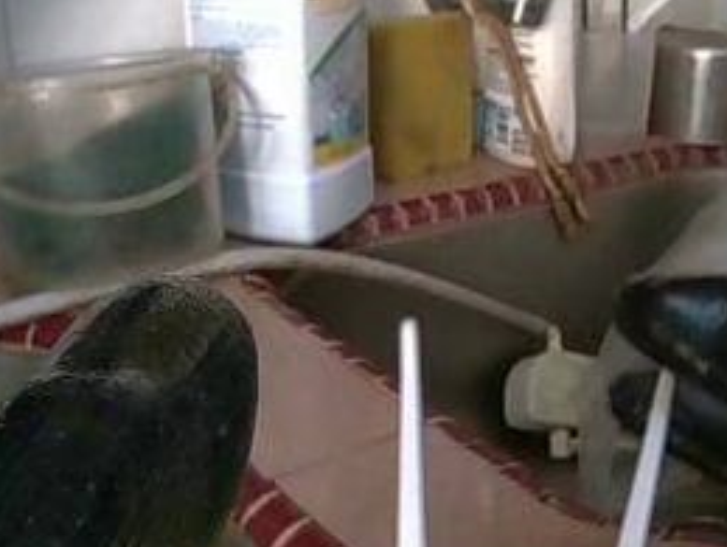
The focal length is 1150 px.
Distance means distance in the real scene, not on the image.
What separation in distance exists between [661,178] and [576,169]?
0.063 m

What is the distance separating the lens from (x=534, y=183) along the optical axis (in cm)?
67.5

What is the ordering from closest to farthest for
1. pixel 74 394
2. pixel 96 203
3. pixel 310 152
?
pixel 74 394
pixel 96 203
pixel 310 152

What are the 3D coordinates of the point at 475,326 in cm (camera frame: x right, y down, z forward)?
(6.6, 3.0, 65.1)

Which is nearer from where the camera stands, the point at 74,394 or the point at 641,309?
the point at 74,394

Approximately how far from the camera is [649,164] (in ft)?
2.346

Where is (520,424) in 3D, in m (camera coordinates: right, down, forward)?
(0.093, 0.089, 0.661)

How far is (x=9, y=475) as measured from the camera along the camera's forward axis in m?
0.071

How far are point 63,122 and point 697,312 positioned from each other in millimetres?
328

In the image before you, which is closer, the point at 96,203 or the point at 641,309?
the point at 641,309

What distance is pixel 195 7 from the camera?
54.9cm

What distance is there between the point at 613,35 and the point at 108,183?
34.2 centimetres

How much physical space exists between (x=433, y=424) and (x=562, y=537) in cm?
8.2

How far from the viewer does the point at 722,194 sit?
2.248 ft

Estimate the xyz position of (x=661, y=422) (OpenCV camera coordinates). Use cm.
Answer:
(6.2, 3.1, 22.9)

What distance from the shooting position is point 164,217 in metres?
0.504

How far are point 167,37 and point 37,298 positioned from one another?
0.175 meters

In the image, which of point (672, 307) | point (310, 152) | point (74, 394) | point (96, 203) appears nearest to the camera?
point (74, 394)

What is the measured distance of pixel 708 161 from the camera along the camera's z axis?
73.0 cm

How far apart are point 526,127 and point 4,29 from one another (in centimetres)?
29.0

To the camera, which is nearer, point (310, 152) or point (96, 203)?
point (96, 203)

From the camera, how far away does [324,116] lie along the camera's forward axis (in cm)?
55.5

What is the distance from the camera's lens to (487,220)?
0.645 meters
